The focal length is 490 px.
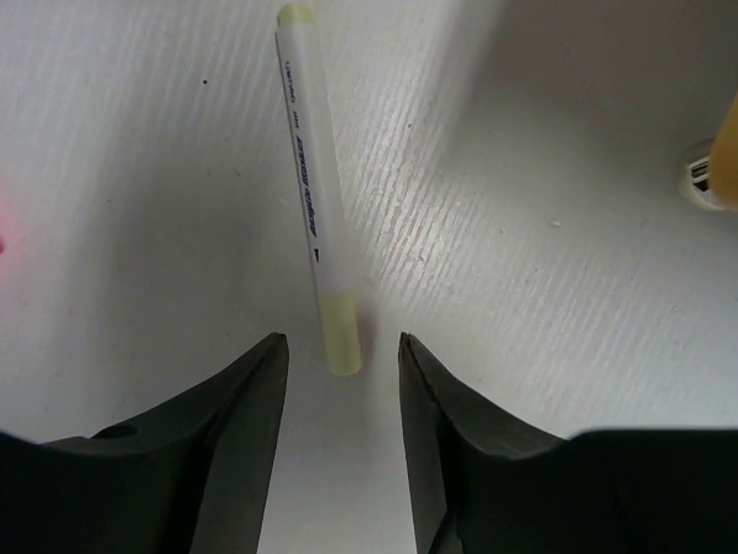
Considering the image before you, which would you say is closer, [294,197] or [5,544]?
[5,544]

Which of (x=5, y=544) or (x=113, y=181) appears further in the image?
(x=113, y=181)

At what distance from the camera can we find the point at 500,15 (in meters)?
0.17

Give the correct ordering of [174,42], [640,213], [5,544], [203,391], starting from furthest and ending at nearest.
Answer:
[640,213]
[174,42]
[203,391]
[5,544]

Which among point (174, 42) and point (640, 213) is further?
point (640, 213)

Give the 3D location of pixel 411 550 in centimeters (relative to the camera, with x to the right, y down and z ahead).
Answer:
(1.8, 11.5, 19.8)

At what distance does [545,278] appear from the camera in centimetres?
18.4

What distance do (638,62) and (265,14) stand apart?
0.13 m

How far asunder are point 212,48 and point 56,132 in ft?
0.19

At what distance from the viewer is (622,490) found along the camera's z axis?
3.1cm

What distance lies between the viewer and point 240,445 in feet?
0.30

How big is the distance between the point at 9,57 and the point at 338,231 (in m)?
0.12

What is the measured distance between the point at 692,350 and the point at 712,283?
28mm

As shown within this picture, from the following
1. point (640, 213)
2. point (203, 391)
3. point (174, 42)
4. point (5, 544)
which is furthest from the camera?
point (640, 213)

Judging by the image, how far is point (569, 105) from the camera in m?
0.17

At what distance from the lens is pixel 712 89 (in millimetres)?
178

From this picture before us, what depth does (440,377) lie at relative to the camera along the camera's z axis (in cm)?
10.8

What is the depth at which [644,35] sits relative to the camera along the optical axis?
172mm

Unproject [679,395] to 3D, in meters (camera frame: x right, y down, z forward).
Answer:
(0.129, 0.049, 0.199)

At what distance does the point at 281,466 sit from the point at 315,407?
0.092 feet

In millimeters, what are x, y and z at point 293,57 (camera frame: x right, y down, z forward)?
(-25, -72, 160)

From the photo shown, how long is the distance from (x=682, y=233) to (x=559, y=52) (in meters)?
0.08

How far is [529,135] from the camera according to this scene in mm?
174
